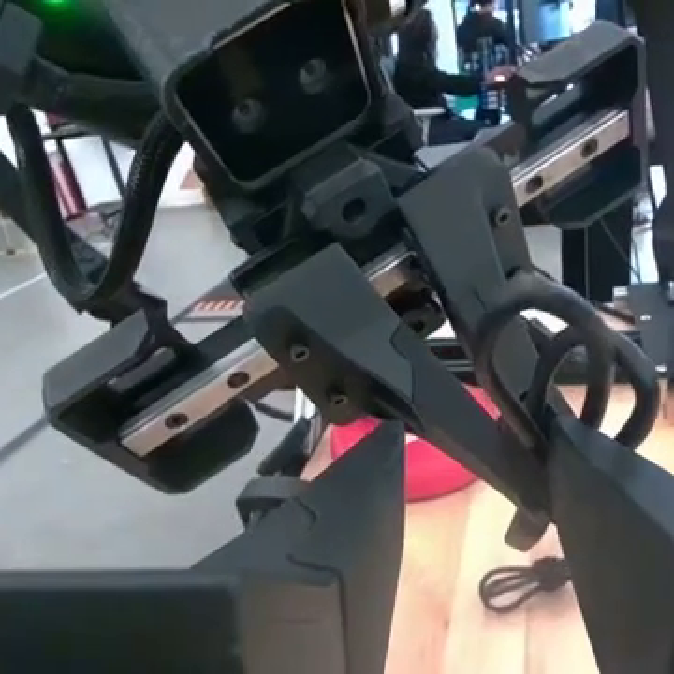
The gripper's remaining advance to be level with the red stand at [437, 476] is 30 cm.
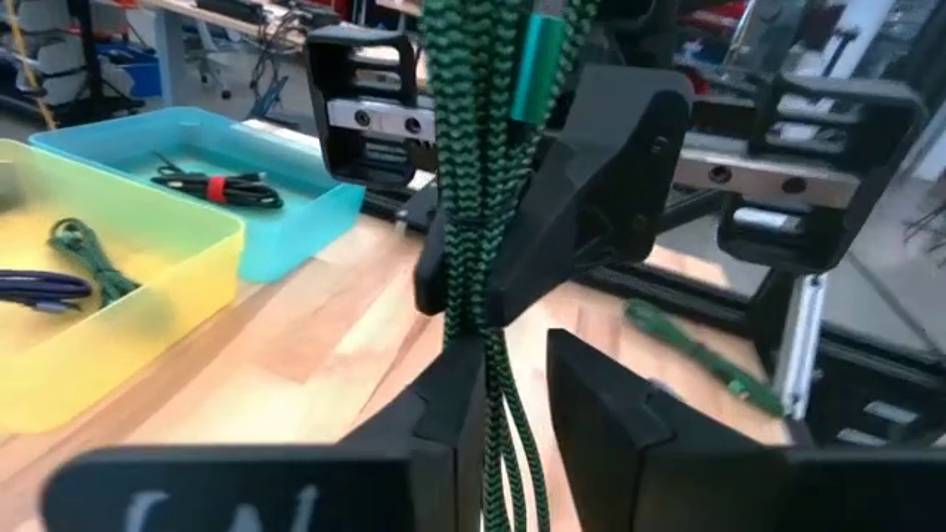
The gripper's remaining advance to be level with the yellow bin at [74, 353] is 15 cm.
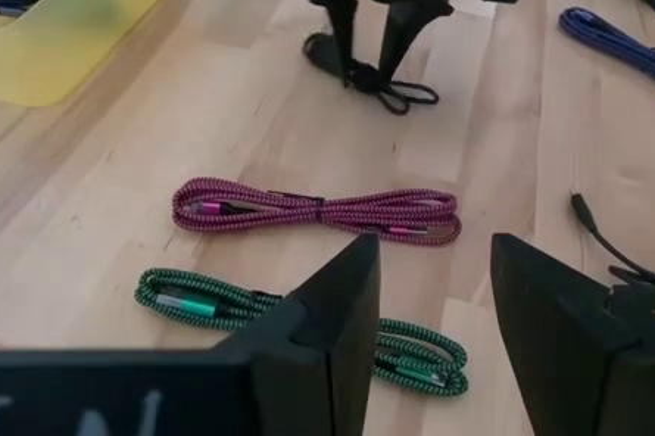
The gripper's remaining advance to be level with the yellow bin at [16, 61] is 20 cm.
